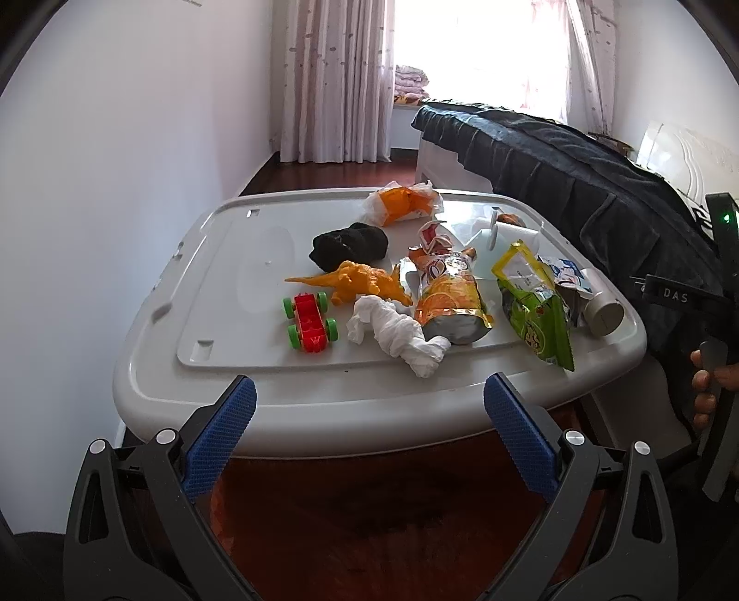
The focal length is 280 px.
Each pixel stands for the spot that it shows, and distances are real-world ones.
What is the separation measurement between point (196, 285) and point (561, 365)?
0.39m

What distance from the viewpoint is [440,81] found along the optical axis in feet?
5.92

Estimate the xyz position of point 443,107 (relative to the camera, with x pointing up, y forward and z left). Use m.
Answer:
(0.905, 1.092, -0.333)

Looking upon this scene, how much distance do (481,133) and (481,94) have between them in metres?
1.97

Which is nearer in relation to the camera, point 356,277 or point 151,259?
point 356,277

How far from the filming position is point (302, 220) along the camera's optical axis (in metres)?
0.42

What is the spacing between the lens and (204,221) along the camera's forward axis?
0.40 m

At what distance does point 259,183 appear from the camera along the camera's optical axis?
144.8 cm

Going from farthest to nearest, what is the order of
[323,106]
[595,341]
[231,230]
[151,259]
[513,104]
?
[513,104], [323,106], [151,259], [231,230], [595,341]

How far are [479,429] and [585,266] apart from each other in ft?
1.14

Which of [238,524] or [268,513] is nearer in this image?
[238,524]

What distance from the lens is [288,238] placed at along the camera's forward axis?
374 mm

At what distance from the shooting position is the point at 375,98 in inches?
63.15

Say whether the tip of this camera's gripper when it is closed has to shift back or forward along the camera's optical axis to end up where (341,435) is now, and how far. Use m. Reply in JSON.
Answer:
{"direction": "forward", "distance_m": 0.047}

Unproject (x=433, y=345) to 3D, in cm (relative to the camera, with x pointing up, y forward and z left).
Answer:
(-3.4, 20.6, -4.5)

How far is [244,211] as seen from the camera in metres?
0.44

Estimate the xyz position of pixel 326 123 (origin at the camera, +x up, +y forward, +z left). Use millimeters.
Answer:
(1225, 1684, 318)

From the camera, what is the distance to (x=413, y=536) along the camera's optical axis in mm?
342

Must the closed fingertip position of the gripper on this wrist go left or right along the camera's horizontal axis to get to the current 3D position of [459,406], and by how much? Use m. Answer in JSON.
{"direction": "right", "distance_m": 0.065}

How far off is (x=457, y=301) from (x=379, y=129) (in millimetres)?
1989

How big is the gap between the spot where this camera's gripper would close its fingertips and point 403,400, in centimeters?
8.1

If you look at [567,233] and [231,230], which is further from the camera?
[567,233]

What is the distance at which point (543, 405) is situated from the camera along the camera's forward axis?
206 millimetres

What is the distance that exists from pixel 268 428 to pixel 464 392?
14.7cm

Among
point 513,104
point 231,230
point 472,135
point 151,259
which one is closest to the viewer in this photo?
point 231,230

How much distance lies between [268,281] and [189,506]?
0.28 m

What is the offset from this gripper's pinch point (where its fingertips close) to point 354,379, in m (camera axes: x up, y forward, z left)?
(-0.028, 0.087, 0.014)
